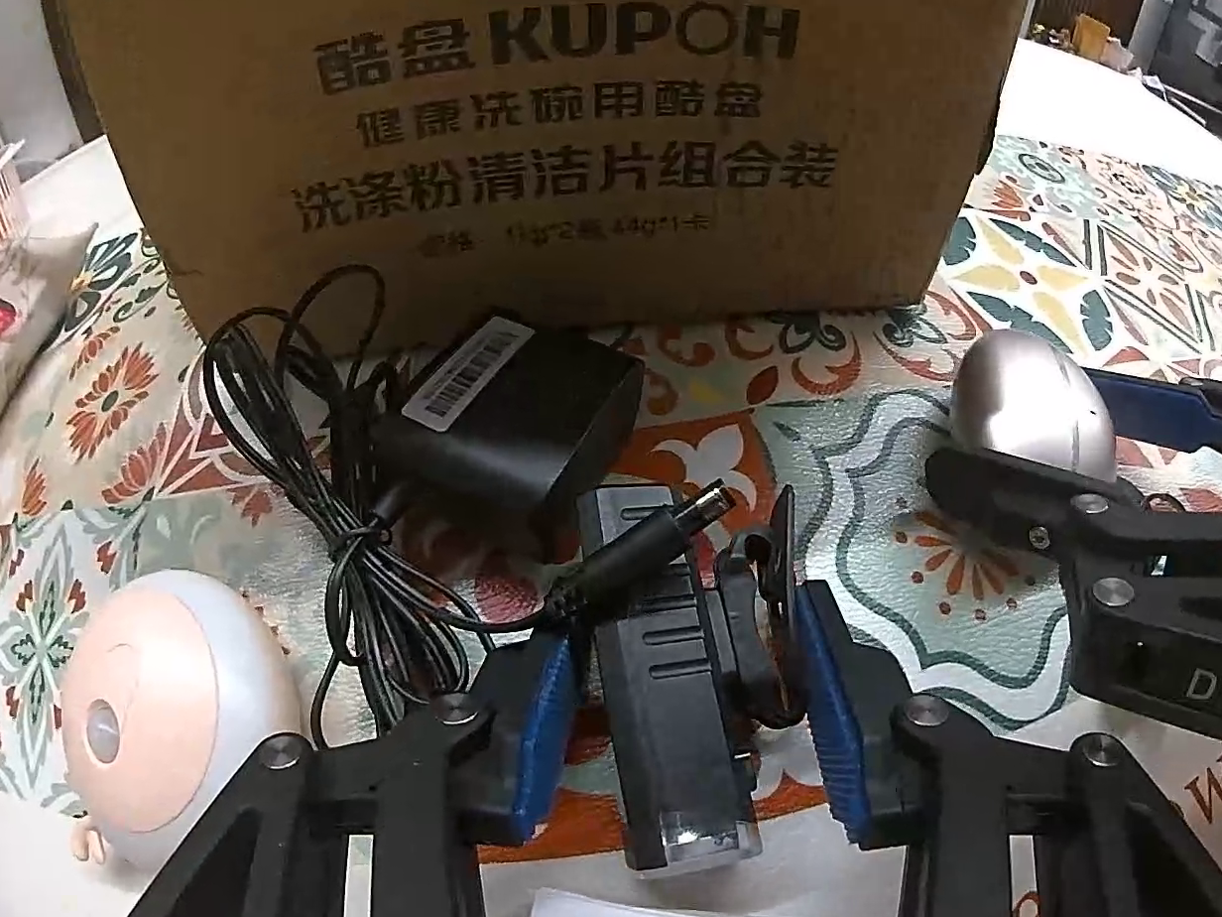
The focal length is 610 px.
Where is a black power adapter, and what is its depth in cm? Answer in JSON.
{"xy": [517, 419], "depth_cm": 11.9}
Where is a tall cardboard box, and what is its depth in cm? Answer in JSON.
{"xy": [545, 43], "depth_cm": 10.0}
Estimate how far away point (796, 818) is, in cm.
10.4
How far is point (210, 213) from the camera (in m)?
0.106
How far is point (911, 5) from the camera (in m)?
0.102
